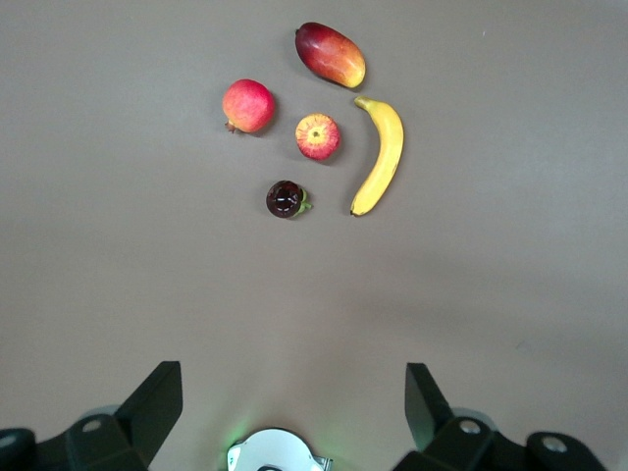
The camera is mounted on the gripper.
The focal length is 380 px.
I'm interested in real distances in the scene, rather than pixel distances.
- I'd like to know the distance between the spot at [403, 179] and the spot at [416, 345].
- 0.300 metres
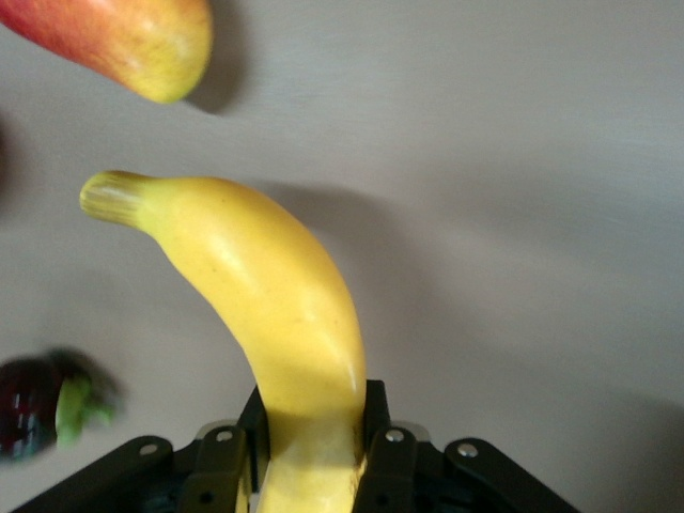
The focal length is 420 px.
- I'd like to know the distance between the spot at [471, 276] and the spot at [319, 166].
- 0.091 metres
